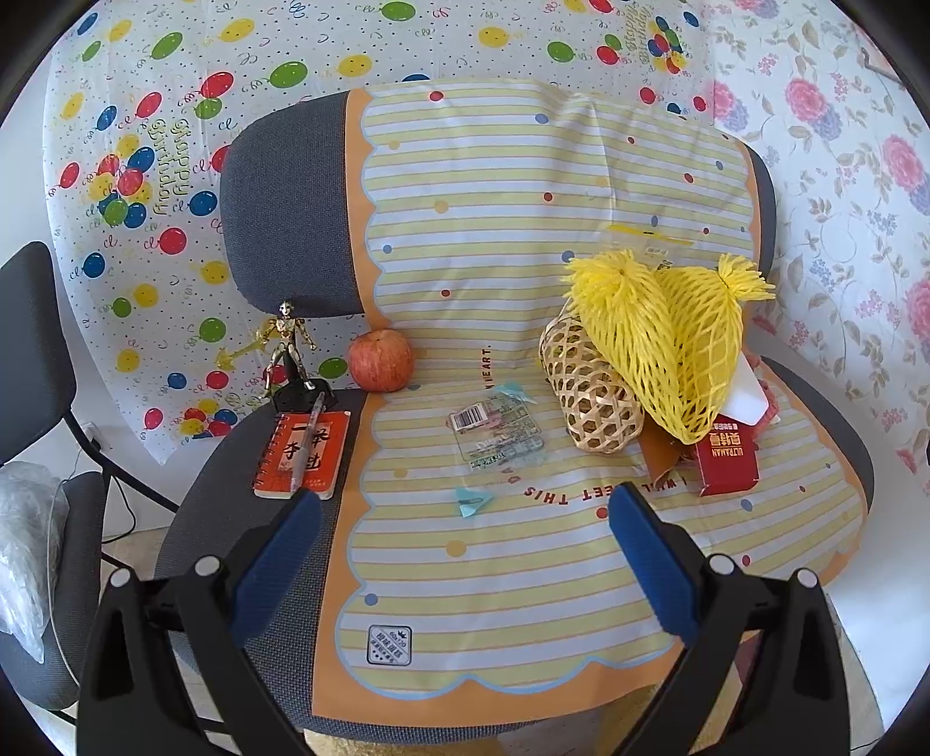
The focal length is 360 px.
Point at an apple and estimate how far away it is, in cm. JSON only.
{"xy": [379, 355], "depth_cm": 37.3}
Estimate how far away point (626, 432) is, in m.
0.283
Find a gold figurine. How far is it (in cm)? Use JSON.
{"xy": [285, 326], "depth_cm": 35.9}
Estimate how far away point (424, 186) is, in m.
0.328
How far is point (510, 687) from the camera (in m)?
0.160
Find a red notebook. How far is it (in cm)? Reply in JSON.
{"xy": [272, 478], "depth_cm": 28.3}
